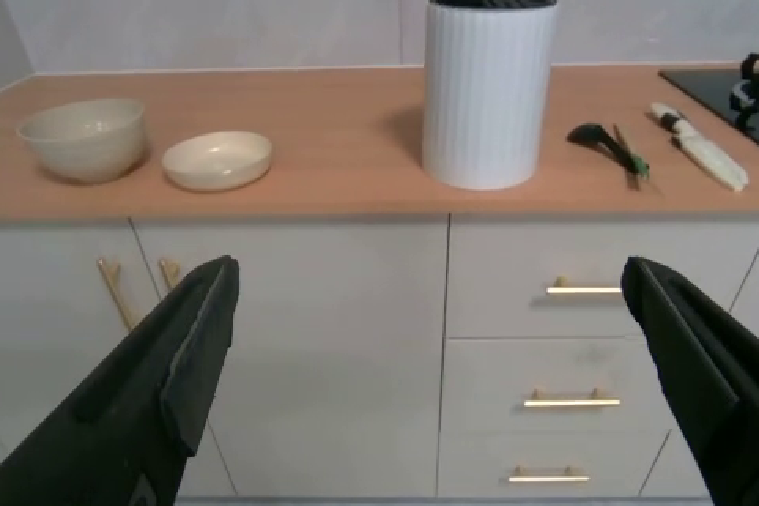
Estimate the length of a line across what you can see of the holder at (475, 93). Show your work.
True size ≈ 12.8 cm
Edges: (425, 92), (546, 96)
Size in pixels = √((546 − 425)² + (96 − 92)²) = 121 px
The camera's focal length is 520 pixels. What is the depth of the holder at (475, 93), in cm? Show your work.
Depth = focal length × true size / size in pixels = 520 × 12.8 / 121 = 55.0 cm
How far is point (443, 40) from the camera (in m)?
0.498
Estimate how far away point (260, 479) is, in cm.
93.7
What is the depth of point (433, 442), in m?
0.849
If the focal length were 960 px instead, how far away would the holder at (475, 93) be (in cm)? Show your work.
Depth = focal length × true size / size in pixels = 960 × 12.8 / 121 = 101.6 cm
